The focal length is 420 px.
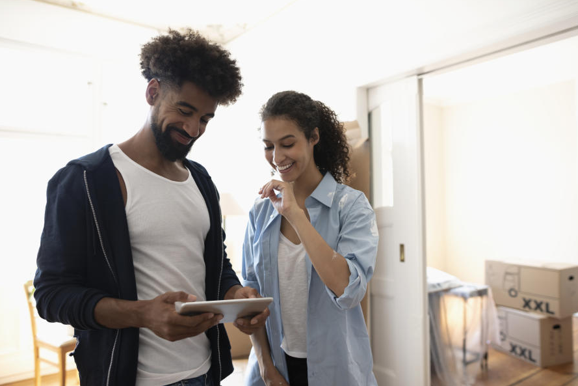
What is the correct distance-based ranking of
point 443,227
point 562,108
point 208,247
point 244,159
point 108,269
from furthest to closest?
point 443,227, point 562,108, point 244,159, point 208,247, point 108,269

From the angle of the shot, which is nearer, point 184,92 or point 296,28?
point 184,92

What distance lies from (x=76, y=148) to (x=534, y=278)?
4192mm

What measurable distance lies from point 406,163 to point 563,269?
2083 mm

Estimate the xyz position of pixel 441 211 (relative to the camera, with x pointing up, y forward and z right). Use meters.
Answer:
(-0.28, 6.50, 2.34)

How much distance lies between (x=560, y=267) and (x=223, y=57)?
11.9 feet

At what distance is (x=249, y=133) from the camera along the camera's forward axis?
156 inches

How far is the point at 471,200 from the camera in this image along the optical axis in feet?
20.4

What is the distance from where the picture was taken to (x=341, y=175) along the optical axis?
1.56 meters

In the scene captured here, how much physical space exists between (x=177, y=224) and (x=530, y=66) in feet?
16.4

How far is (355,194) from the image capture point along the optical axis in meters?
1.37

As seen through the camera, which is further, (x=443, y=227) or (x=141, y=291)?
(x=443, y=227)

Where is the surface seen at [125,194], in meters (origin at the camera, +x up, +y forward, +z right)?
(0.00, 1.04, -0.40)

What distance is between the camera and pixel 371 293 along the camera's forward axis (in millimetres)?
2751

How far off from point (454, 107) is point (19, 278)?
596 centimetres

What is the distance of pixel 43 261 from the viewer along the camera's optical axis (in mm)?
908

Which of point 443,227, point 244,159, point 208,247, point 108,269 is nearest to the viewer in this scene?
point 108,269

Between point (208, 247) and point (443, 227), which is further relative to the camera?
point (443, 227)

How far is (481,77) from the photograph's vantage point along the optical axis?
5.17 metres

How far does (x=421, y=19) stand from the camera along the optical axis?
7.60 ft

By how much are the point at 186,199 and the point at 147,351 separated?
0.39 metres

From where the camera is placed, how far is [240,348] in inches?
114

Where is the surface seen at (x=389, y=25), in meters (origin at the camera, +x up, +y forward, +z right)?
(0.99, 2.50, 0.59)
